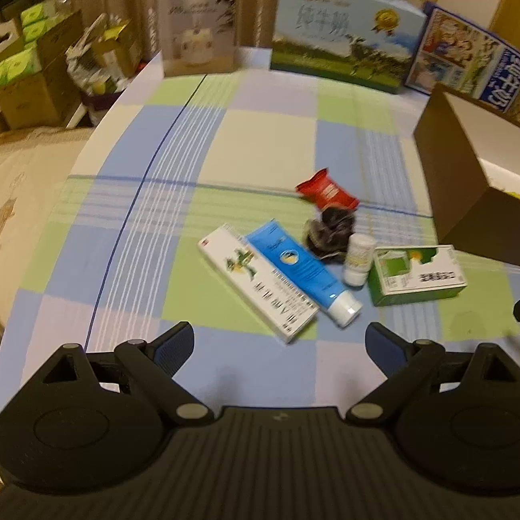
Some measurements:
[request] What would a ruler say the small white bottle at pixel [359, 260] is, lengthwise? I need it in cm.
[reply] 5.4
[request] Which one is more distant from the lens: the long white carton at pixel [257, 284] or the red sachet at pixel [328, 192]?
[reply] red sachet
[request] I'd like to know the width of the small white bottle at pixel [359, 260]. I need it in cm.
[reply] 2.7
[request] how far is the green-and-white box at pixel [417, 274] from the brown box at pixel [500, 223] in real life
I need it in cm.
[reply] 13.5
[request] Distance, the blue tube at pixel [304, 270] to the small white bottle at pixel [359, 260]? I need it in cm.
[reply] 5.5
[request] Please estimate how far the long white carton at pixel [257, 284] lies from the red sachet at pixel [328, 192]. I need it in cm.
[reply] 14.6
